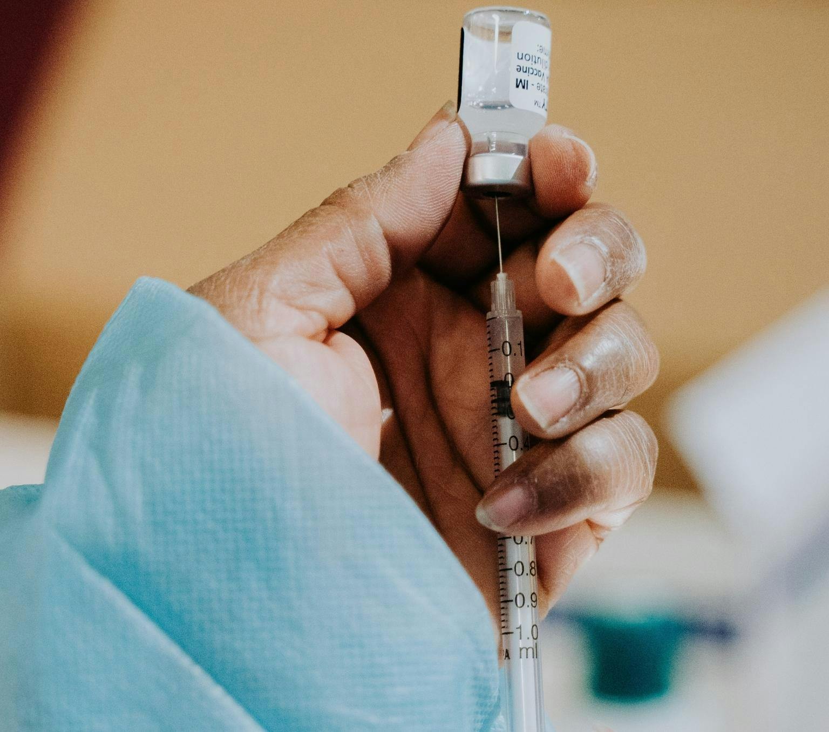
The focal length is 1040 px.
Given the glass vaccine vial @ (x=502, y=96) and the point at (x=144, y=112), the farther one from the lens is the point at (x=144, y=112).
The point at (x=57, y=502) appears at a camera distance of 6.1 in.
The distance from the camera to the syringe barrel @ (x=510, y=546) exceeds that to the point at (x=189, y=503) by 1.6 in.
The vector from the glass vaccine vial @ (x=502, y=96) to the syringe barrel @ (x=510, y=546) has a length of 3.3 in.
